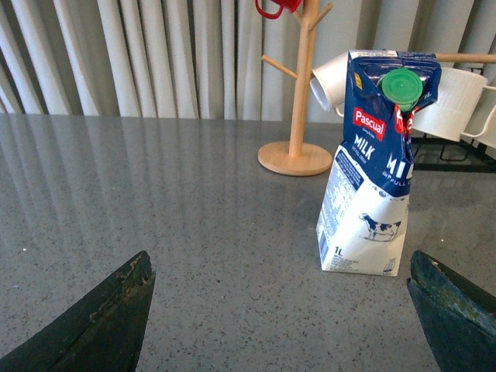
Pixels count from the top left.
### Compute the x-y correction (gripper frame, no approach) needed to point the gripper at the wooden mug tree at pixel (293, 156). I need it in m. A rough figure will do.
Shift 0.07 meters right and 0.14 meters down.

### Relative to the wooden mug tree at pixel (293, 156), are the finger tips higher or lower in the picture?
In the picture, the finger tips appear lower than the wooden mug tree at pixel (293, 156).

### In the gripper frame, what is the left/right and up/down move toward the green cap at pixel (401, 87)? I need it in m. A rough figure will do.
Move 0.11 meters right and 0.02 meters up.

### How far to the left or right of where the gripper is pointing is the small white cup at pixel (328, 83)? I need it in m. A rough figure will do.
About 0.11 meters right, I think.

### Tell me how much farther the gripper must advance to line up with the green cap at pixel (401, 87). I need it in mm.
About 162 millimeters.

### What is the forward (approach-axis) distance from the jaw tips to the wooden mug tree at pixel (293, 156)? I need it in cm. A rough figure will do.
I'd say 41 centimeters.

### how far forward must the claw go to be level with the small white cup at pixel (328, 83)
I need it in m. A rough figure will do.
It's 0.39 meters.

